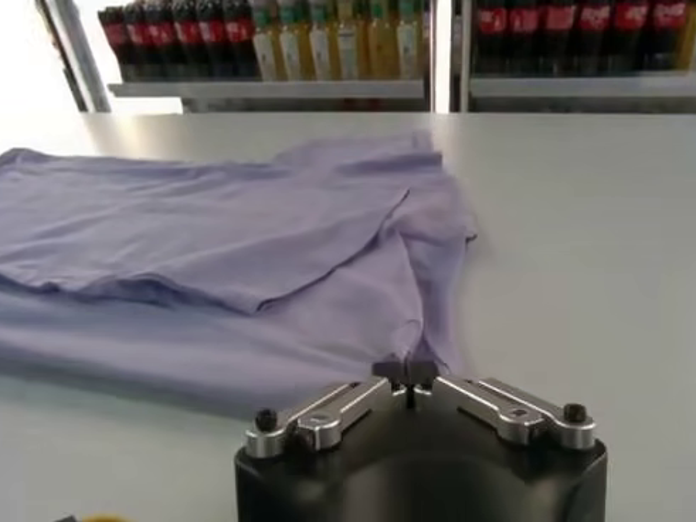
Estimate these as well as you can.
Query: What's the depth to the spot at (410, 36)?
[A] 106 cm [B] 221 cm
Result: [A] 106 cm
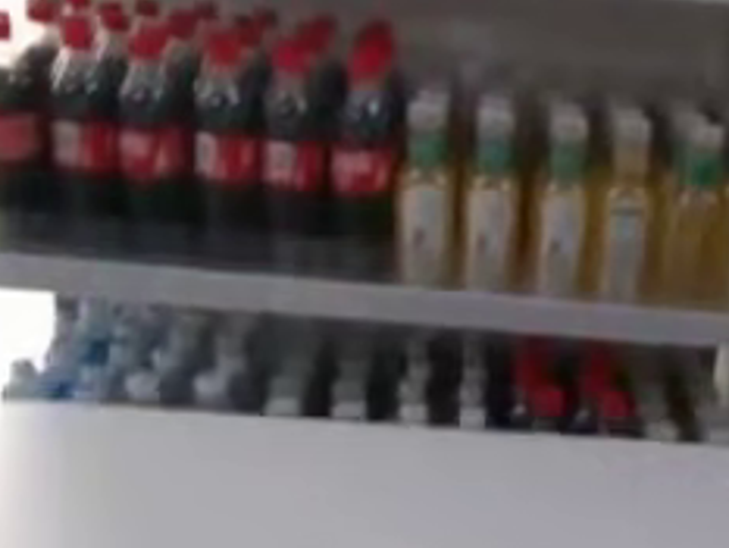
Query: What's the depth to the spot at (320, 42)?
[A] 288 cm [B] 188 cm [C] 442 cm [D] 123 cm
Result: [D] 123 cm
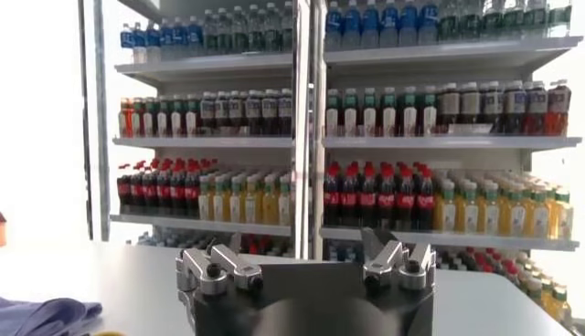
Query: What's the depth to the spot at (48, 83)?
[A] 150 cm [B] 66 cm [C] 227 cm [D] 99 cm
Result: [C] 227 cm
